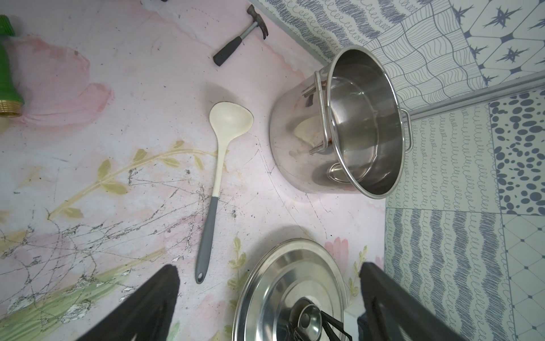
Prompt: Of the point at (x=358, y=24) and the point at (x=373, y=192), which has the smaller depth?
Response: point at (x=373, y=192)

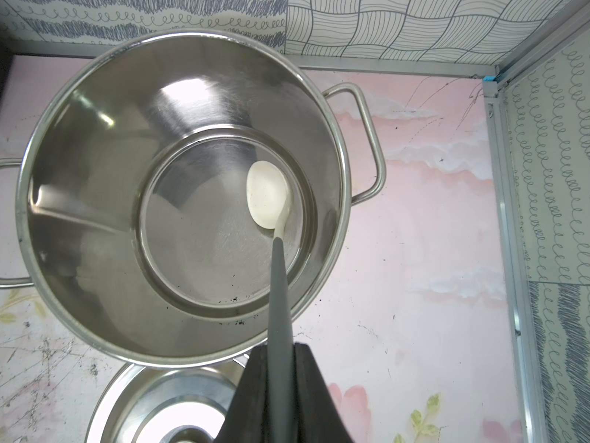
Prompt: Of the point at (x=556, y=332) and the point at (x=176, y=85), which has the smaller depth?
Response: point at (x=176, y=85)

